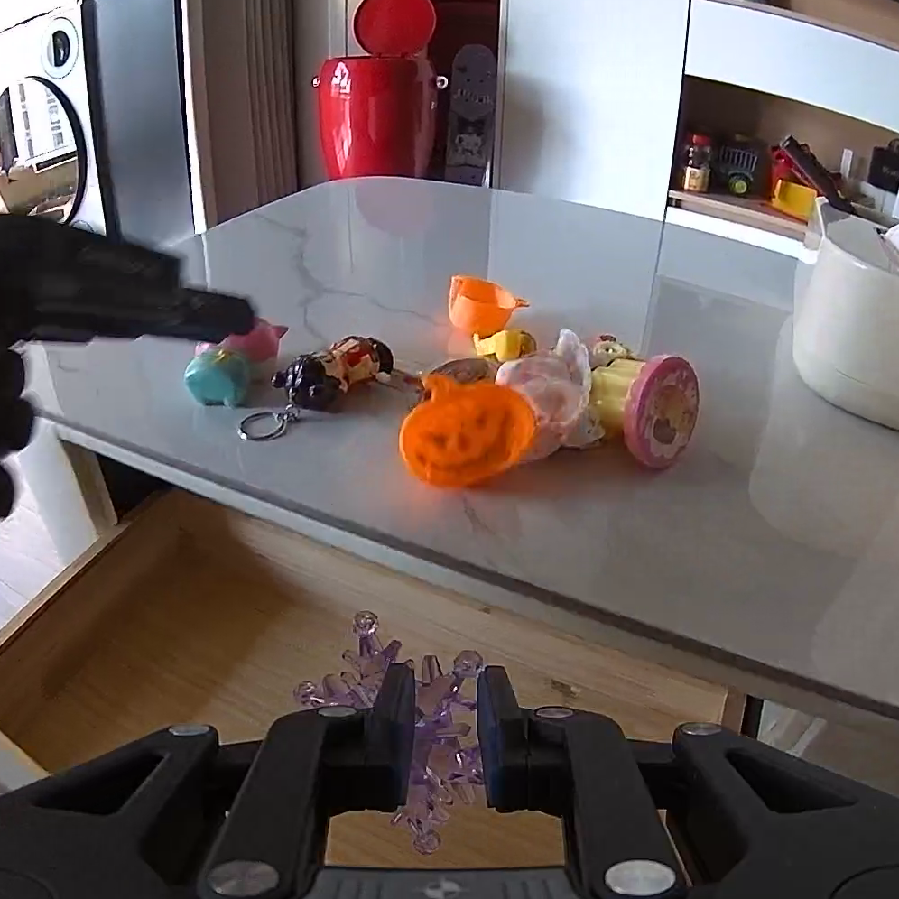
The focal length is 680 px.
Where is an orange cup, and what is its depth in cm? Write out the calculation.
Position in the image: (483, 297)
Edge pixels: (449, 292), (507, 326)
Size in the image = sqrt((507 - 449)^2 + (326 - 292)^2) = 67 px
Real size ≈ 4.0 cm
Depth = focal length * real size / size in the image = 680 * 4.0 / 67 = 40.6 cm
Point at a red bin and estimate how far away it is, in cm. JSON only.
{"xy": [379, 112], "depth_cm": 111.0}
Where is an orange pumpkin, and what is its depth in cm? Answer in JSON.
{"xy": [469, 441], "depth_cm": 27.6}
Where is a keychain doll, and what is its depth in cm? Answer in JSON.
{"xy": [338, 369], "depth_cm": 33.0}
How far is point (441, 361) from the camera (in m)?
0.36
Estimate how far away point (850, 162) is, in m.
1.19
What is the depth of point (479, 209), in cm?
59.2
